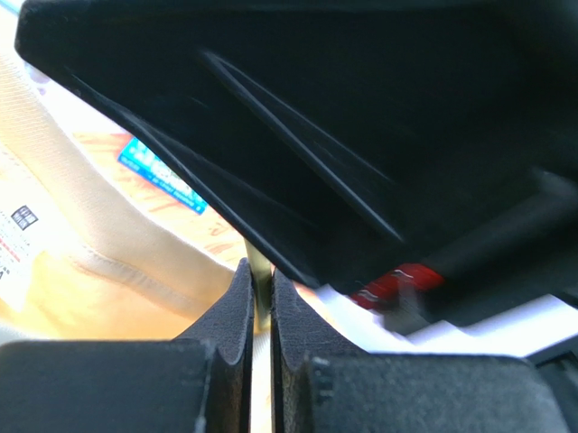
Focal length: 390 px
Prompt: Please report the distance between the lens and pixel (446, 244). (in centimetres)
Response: 6.7 centimetres

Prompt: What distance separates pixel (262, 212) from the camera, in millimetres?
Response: 79 millimetres

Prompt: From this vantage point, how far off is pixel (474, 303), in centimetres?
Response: 7.3 centimetres

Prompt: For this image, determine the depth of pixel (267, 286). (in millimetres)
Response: 116 millimetres

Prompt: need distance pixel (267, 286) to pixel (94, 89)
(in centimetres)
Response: 7.1 centimetres

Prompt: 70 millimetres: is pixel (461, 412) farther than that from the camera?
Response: No

